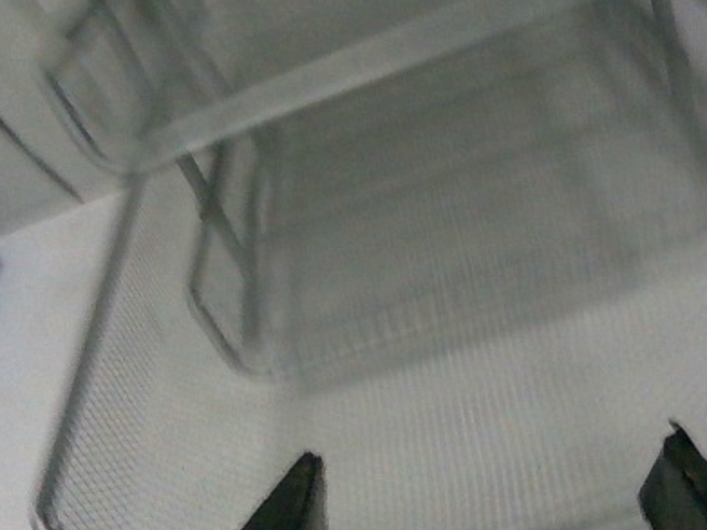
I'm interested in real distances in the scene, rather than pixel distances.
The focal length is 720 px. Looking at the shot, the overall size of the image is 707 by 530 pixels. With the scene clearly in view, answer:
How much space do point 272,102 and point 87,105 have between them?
0.080m

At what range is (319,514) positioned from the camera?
94 millimetres

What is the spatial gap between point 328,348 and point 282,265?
92mm

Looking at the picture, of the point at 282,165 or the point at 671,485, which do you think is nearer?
the point at 671,485

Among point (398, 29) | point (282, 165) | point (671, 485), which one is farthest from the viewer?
point (282, 165)

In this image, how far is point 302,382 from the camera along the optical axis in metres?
0.384

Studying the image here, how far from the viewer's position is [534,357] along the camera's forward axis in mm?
328

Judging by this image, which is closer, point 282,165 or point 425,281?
point 425,281

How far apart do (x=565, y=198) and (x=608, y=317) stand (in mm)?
93

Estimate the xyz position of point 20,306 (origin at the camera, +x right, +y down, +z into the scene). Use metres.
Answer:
(-0.268, 0.034, 0.595)

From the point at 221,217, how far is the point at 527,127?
0.199 meters

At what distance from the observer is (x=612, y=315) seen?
32.5 centimetres

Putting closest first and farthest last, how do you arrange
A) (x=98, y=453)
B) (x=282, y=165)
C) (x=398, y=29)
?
(x=98, y=453), (x=398, y=29), (x=282, y=165)

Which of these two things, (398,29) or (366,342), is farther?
(366,342)

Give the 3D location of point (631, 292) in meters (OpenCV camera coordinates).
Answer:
(0.130, 0.013, 0.329)

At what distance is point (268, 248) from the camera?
490mm

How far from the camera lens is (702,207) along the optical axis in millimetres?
345

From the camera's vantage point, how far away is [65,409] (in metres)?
0.239

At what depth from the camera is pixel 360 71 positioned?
29.4 cm

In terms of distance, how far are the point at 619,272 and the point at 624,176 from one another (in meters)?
0.071

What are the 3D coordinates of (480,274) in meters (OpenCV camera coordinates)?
(0.068, 0.005, 0.384)

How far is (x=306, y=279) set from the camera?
44.8 centimetres

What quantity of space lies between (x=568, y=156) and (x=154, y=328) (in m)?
0.256
